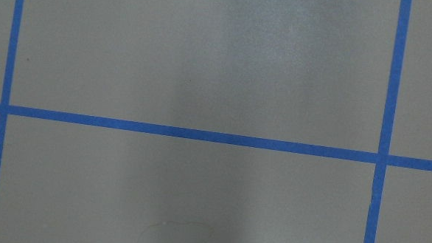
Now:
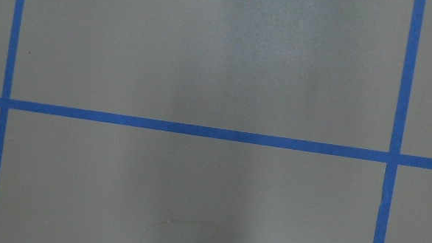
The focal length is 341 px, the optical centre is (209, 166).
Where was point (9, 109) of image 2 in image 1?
[9, 115]
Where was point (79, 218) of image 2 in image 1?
[77, 221]
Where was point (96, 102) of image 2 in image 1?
[93, 107]
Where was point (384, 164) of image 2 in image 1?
[373, 165]
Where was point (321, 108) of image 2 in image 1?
[311, 111]
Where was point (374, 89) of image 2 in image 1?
[363, 92]
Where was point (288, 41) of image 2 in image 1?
[279, 47]
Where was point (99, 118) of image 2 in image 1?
[96, 123]
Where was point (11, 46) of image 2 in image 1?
[10, 54]
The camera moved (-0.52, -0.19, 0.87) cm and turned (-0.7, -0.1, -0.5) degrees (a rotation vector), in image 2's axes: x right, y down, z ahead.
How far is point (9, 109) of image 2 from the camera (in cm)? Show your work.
Match in image 1: (9, 115)
Lens distortion: small
Corrected for the turn = (9, 115) rotated by (0.7, 0.1, 0.5) degrees = (10, 109)
Shift in x = 10 − 9 = 1 px, too small to triangulate
Depth by eye ≈ 36.5 cm
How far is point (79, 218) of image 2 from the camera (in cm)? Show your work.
Match in image 1: (77, 221)
Lens distortion: small
Corrected for the turn = (77, 221) rotated by (0.7, 0.1, 0.5) degrees = (77, 216)
Shift in x = 77 − 79 = -2 px, too small to triangulate
Depth by eye ≈ 35.7 cm
